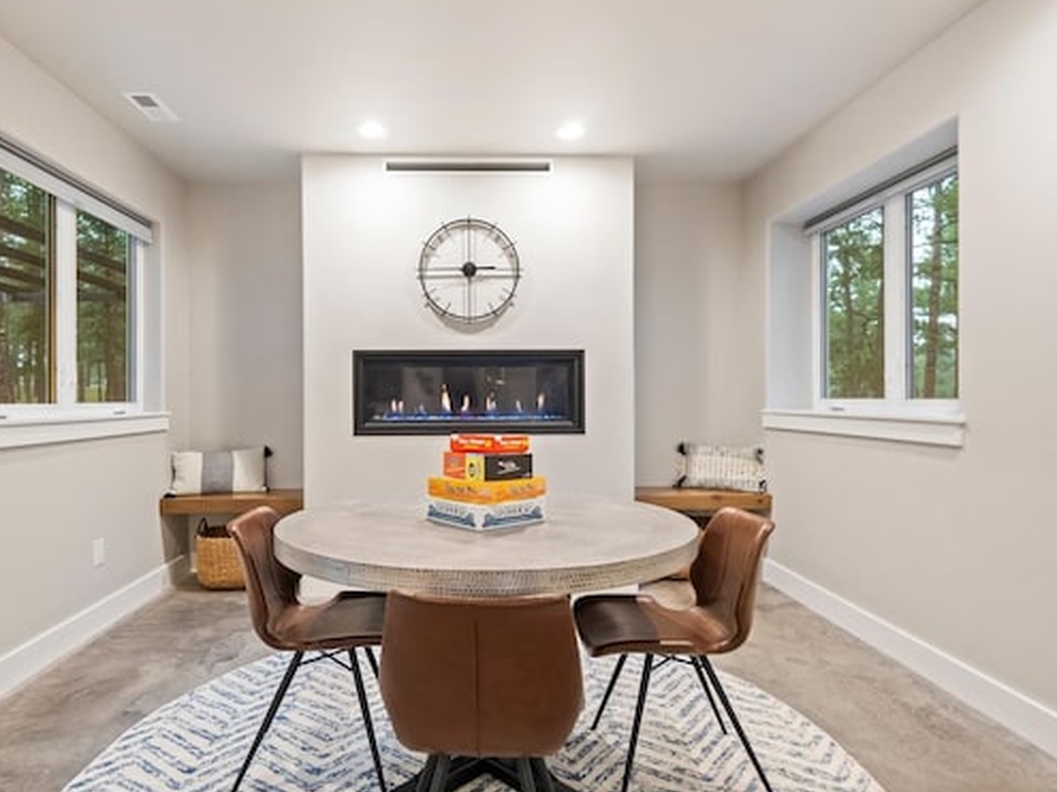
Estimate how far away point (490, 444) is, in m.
1.771
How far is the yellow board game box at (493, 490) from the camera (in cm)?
175.1
